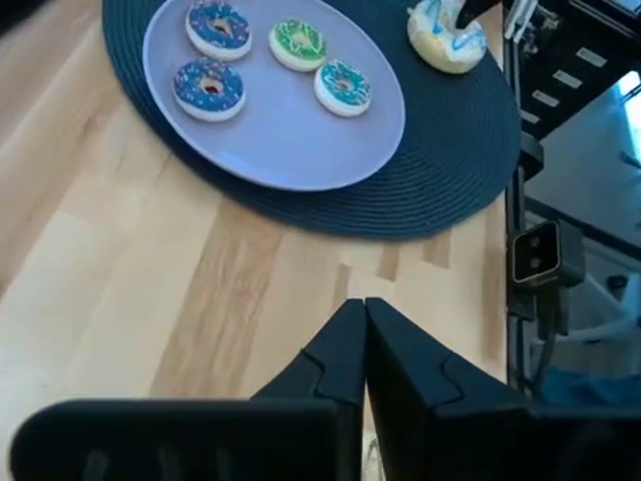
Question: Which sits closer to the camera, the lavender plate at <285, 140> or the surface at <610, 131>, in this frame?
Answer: the lavender plate at <285, 140>

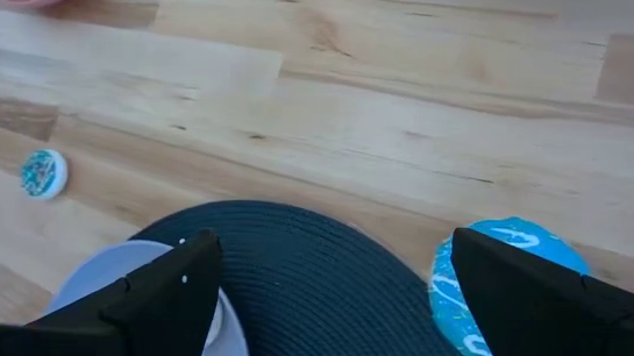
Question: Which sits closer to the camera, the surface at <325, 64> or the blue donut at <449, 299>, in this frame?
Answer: the blue donut at <449, 299>

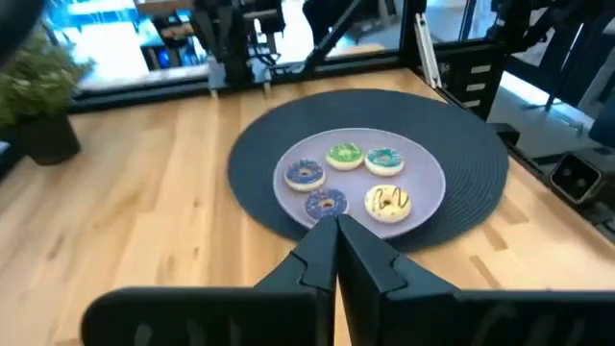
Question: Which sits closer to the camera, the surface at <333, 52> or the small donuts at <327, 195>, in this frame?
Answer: the small donuts at <327, 195>

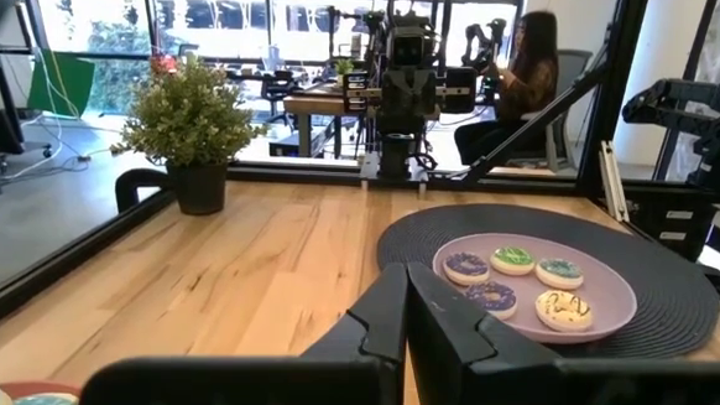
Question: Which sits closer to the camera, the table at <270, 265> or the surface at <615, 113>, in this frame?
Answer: the table at <270, 265>

